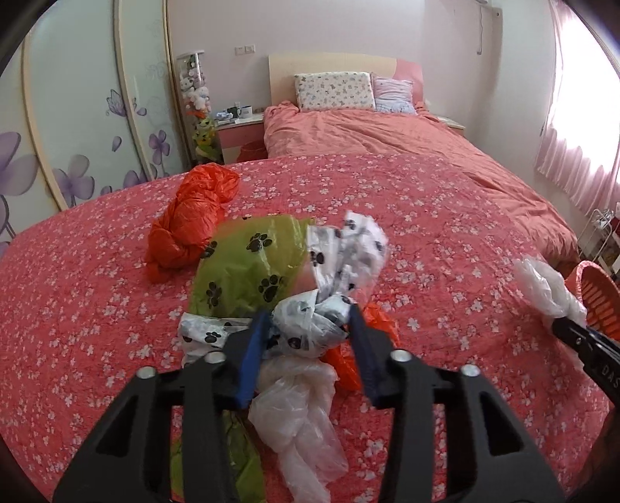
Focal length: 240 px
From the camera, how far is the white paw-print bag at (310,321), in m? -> around 0.101 m
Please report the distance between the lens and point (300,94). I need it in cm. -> around 165.1 cm
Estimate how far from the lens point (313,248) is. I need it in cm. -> around 12.8 cm
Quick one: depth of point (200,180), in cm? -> around 20.8 cm
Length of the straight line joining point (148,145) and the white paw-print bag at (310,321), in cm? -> around 183.3 cm
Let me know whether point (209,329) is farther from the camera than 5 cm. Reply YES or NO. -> YES
